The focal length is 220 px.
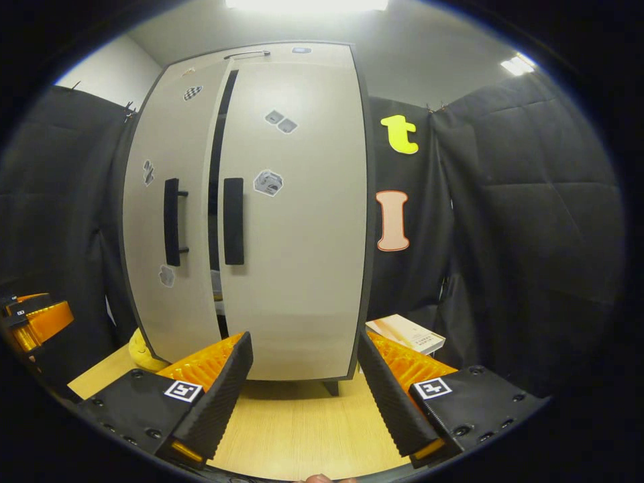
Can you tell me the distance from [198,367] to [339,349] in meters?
0.343

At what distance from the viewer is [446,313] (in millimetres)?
864

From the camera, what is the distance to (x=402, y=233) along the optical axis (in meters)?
0.922

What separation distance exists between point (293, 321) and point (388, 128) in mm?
1083

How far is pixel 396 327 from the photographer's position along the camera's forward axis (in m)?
0.682

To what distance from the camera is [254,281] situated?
32.1 cm

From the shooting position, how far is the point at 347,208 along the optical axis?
1.107 feet

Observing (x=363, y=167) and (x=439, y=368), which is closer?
(x=439, y=368)

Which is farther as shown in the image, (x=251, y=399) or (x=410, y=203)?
(x=410, y=203)

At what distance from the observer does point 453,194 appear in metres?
0.879

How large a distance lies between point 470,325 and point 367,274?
2.573 feet

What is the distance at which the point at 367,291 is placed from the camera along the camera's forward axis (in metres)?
0.362

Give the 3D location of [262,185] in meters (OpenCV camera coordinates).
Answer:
(-0.089, -0.097, 0.307)

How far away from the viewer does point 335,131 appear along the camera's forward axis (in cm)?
32.0

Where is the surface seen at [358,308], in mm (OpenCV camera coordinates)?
(67, 135, 363)

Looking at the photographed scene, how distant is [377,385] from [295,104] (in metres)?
0.422

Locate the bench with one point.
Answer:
(302, 429)

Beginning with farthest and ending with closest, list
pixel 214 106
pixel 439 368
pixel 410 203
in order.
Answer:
pixel 410 203 > pixel 214 106 > pixel 439 368
